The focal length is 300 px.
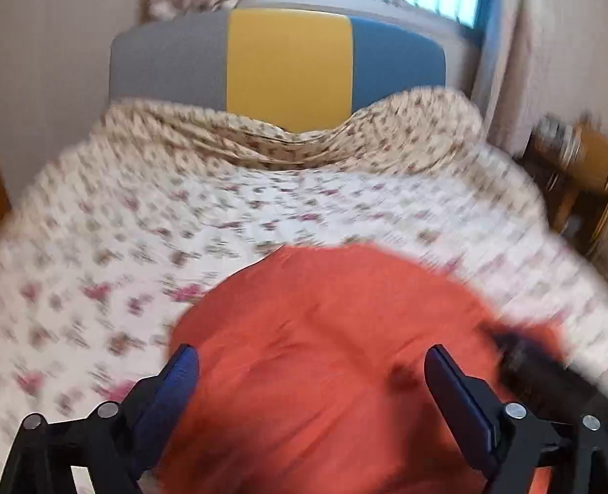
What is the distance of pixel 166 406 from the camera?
3.05 inches

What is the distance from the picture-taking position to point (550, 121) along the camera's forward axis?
124.1 cm

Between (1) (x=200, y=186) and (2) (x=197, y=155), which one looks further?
(2) (x=197, y=155)

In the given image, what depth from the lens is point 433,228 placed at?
398 millimetres

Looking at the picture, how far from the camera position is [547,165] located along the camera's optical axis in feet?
3.74

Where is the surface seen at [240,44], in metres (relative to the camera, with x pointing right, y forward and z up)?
(-0.188, 0.729, 0.590)

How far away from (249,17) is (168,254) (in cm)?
79.3

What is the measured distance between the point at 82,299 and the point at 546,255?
0.65m

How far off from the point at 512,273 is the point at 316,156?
24.54 inches

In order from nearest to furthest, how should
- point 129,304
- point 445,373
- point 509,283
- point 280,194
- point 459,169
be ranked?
point 445,373 → point 129,304 → point 509,283 → point 280,194 → point 459,169

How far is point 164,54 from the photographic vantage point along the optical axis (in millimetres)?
692

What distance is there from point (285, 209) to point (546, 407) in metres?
0.45

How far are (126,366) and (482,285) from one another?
1.271ft

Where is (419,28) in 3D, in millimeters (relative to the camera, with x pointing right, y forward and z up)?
(477, 983, 946)

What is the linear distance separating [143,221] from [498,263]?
55.4cm

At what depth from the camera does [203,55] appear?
72.0cm

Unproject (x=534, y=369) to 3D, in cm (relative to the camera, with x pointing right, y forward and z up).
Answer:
(12.9, 12.3, -6.6)

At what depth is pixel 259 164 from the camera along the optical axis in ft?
2.75

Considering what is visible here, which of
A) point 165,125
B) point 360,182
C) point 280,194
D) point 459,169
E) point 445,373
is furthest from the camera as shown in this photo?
point 459,169

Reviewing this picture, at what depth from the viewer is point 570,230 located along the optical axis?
1.25m

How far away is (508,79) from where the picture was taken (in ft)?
3.06

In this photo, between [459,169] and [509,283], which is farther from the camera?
[459,169]

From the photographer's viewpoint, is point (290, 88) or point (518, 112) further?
point (518, 112)
